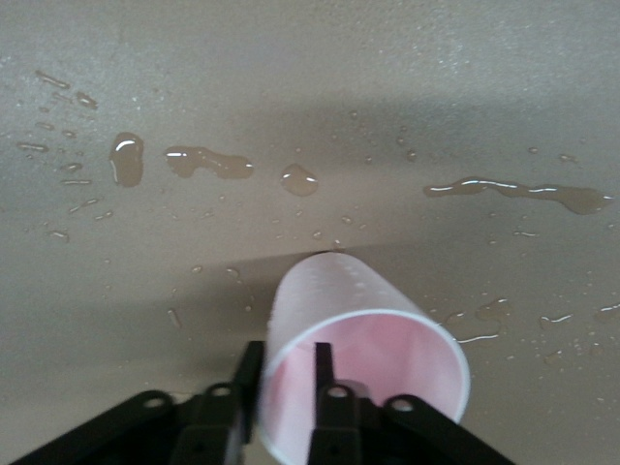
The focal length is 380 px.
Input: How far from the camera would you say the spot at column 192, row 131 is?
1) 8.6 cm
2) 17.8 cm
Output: 2
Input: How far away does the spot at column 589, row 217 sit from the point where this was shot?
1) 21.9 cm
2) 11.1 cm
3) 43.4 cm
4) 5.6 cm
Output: 1
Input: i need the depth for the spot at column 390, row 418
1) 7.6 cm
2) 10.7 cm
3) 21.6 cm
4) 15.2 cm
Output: 2
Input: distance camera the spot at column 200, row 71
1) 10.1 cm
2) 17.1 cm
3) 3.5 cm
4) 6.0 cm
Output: 2
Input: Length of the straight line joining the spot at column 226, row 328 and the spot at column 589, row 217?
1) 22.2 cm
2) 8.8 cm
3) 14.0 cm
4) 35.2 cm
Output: 1
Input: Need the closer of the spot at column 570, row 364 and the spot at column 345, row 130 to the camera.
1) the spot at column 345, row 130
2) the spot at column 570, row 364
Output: 1
